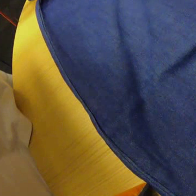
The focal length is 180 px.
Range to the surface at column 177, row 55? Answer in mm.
Approximately 131 mm.
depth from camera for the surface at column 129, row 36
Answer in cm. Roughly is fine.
Approximately 16 cm.
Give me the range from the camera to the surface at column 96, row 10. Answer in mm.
Approximately 198 mm.
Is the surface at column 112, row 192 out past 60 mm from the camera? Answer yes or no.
Yes.
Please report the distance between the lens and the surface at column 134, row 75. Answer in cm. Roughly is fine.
Approximately 15 cm.
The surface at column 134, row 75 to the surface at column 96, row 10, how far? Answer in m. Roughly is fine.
Approximately 0.12 m.
